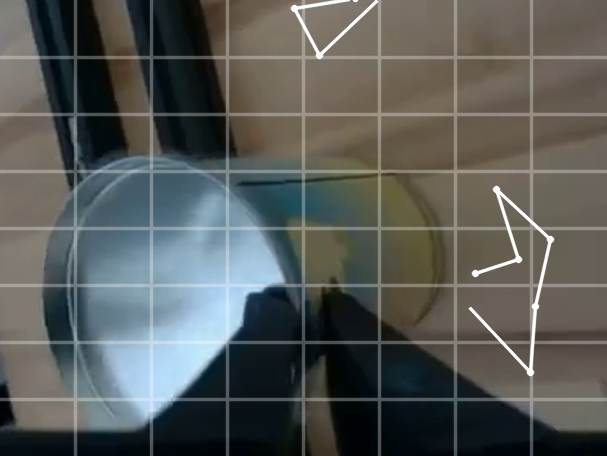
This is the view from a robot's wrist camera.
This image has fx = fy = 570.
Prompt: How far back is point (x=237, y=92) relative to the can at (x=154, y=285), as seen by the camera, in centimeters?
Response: 8.4 centimeters

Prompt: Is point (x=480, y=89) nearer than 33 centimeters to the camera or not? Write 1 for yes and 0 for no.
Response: 1

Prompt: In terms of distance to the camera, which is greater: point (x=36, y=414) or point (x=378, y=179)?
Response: Point (x=36, y=414)

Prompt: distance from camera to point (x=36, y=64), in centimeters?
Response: 24.5 centimeters

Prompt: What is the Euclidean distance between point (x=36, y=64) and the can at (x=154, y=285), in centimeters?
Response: 17.0 centimeters

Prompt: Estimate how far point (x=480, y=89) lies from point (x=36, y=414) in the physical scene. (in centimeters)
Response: 26.5 centimeters

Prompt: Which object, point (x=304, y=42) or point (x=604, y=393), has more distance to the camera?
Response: Point (x=304, y=42)

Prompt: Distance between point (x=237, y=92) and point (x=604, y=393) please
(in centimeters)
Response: 15.2 centimeters

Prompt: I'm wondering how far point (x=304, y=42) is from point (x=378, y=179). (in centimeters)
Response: 5.5 centimeters

